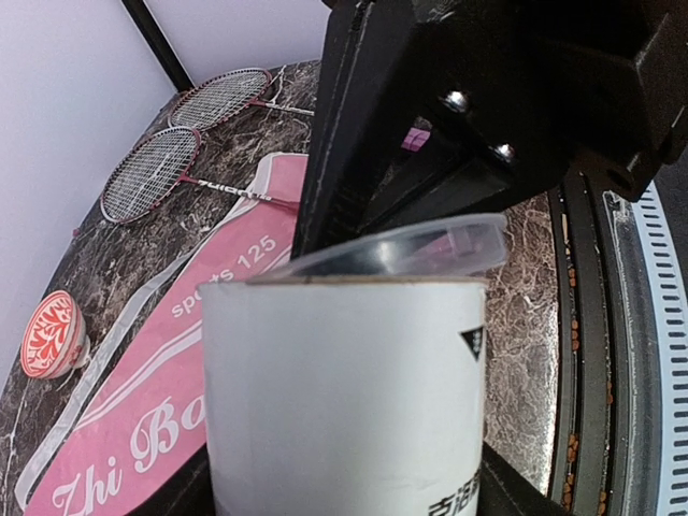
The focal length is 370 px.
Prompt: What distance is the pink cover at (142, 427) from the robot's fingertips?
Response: approx 289 millimetres

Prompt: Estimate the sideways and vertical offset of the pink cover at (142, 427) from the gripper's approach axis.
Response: left: 184 millimetres and down: 175 millimetres

